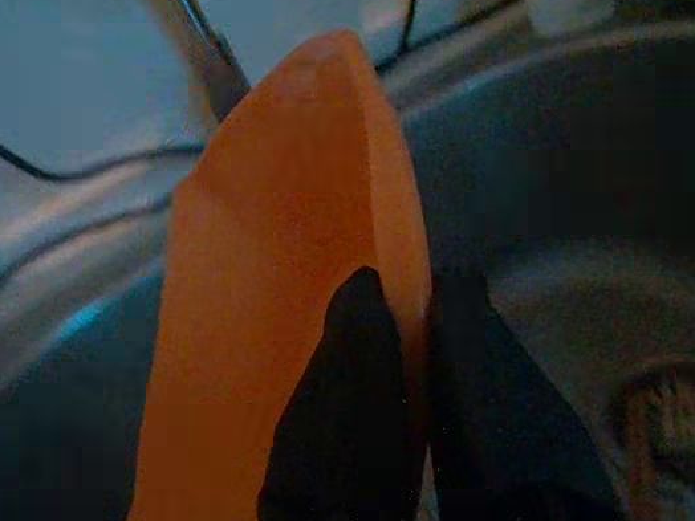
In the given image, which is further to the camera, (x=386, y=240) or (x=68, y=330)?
(x=68, y=330)

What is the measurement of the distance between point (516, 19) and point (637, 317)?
0.808 feet

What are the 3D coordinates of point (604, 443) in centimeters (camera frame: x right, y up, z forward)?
(15.8, -11.3, 32.5)

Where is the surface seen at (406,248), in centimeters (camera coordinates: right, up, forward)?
(1.0, 0.2, 9.1)

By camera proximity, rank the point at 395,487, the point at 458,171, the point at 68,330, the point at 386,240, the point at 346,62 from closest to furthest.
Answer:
the point at 395,487 < the point at 386,240 < the point at 346,62 < the point at 68,330 < the point at 458,171

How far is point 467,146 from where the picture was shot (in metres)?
0.374

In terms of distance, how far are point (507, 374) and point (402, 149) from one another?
51mm

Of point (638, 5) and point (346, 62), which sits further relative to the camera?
point (638, 5)

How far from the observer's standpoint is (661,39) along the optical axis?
31.1cm

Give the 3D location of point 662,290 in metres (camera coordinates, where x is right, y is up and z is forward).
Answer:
(0.227, -0.022, 0.377)

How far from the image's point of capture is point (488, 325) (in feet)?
0.248

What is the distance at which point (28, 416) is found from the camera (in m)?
0.295

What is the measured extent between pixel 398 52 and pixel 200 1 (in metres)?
0.159

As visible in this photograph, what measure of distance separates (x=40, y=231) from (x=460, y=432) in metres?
0.400

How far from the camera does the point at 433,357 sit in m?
0.079

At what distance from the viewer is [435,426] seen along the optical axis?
0.246 ft

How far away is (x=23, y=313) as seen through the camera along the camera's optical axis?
1.138 ft

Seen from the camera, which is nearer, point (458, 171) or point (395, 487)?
point (395, 487)

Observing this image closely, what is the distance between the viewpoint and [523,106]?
1.202 feet

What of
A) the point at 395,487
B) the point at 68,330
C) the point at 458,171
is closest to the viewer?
the point at 395,487

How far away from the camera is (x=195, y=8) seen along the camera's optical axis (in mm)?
337

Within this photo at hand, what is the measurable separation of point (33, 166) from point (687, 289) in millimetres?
460

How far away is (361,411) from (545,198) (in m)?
0.366
